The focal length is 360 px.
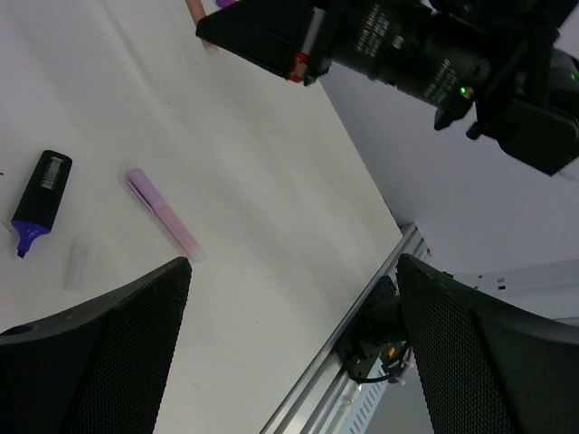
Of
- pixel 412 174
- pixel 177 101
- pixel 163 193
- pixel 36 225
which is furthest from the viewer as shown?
pixel 412 174

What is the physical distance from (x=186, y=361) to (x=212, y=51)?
41.9 centimetres

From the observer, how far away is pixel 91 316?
0.282 ft

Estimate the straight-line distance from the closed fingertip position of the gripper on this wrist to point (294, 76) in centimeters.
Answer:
15.2

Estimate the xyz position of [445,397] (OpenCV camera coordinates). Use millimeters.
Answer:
(43, 51, 100)

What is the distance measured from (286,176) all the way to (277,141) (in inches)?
2.33

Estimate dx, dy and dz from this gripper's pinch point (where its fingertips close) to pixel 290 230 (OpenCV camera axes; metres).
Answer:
(-0.004, -0.002, 0.364)

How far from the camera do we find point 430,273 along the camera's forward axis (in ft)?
0.380

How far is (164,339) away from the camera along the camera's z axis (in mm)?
119

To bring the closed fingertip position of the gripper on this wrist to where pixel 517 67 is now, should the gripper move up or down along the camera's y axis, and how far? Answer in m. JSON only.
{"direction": "up", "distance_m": 0.113}

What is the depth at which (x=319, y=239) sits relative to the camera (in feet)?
1.815

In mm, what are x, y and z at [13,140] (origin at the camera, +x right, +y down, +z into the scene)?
(-245, -68, 305)

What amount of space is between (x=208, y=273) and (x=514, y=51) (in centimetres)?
33.8

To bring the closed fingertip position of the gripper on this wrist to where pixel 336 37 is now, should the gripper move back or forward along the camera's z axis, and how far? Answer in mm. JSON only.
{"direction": "forward", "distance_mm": 88}

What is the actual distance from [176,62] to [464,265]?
0.683 meters

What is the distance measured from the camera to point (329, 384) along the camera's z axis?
47.2 centimetres

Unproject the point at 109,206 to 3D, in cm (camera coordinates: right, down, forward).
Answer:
(-18.1, -1.1, 34.6)

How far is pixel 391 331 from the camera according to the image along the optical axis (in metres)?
0.516

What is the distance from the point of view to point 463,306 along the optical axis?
8.9 centimetres

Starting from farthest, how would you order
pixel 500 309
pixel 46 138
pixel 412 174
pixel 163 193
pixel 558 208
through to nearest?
pixel 412 174, pixel 558 208, pixel 163 193, pixel 46 138, pixel 500 309

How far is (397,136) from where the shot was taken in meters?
0.733

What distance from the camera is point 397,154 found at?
749 millimetres

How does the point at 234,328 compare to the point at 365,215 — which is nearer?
the point at 234,328

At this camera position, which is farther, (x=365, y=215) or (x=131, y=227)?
(x=365, y=215)

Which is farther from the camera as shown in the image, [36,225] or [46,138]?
[46,138]

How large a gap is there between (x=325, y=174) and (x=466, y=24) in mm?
401

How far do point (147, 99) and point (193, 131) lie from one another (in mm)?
64
